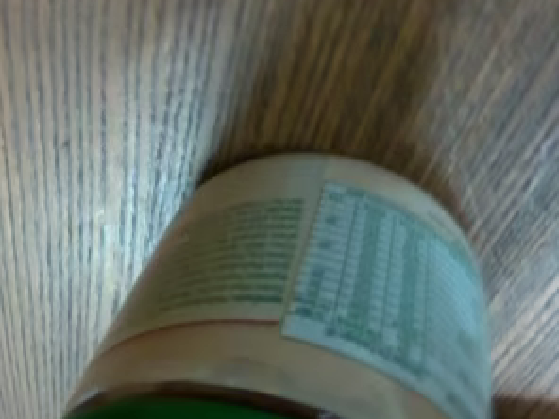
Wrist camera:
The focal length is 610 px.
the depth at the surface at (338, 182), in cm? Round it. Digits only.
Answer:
11
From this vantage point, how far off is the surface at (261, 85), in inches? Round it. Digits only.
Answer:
5
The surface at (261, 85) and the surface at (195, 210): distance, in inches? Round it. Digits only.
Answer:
1
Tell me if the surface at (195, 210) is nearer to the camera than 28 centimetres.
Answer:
Yes
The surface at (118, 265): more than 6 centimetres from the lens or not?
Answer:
Yes
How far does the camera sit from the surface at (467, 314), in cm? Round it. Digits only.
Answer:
10
